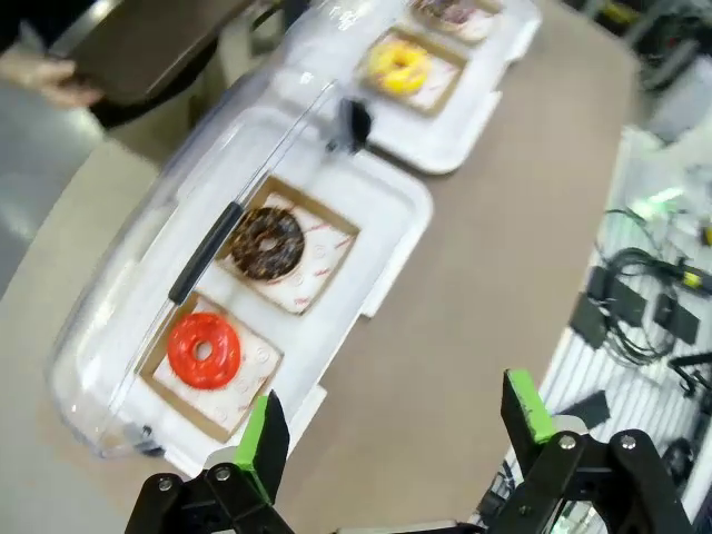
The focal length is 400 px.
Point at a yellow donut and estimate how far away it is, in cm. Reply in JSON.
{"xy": [398, 66], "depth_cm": 54.4}
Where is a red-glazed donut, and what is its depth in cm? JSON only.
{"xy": [208, 373], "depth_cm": 43.0}
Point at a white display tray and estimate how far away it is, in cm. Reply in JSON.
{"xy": [389, 205], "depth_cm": 51.3}
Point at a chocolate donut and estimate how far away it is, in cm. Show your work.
Location: (268, 241)
Opposite edges: (230, 244), (304, 244)
Apparent size = 304 - 230 = 74 px
True size: about 8.9 cm
Depth = focal length * true size / apparent size = 400 * 8.9 / 74 = 48.1 cm
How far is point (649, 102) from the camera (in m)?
1.777
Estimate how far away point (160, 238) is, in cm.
31.4
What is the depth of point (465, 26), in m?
0.595
